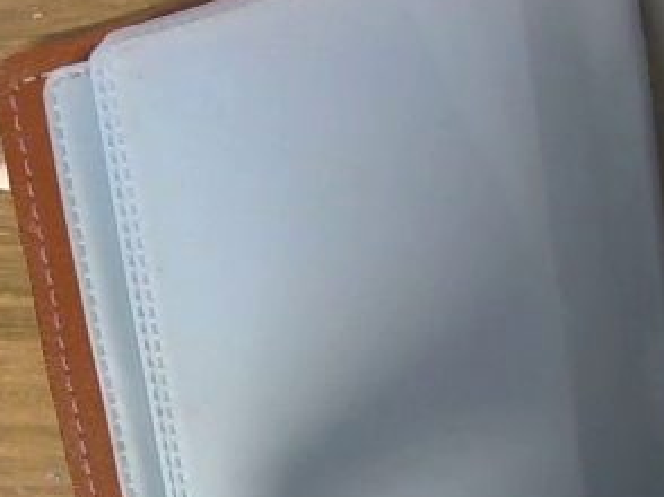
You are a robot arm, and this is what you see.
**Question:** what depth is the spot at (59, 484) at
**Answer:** 0.134 m

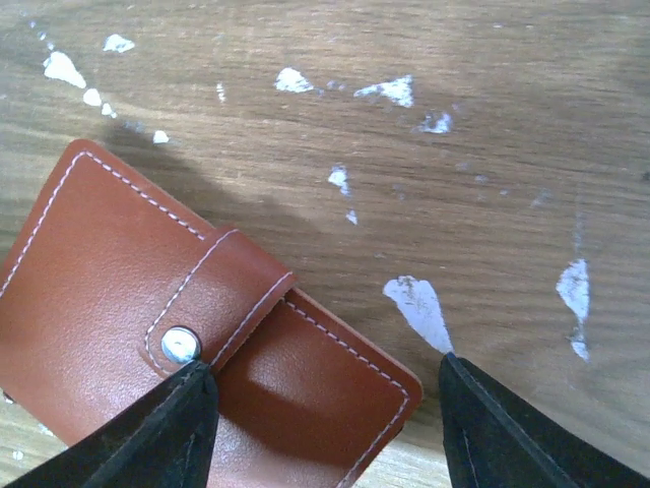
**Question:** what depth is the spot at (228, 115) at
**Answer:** 0.100 m

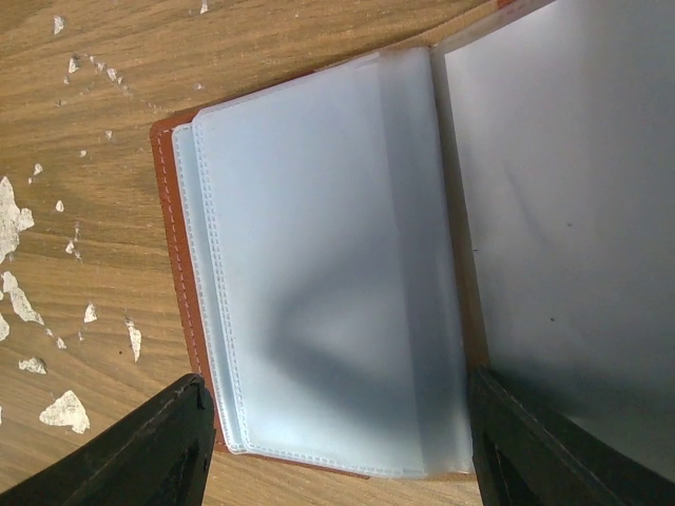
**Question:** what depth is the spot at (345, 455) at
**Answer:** 0.101 m

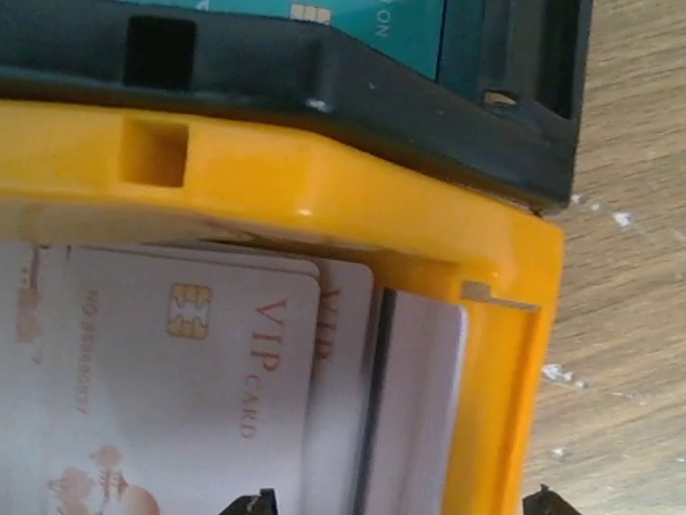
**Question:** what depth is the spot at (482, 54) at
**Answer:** 0.098 m

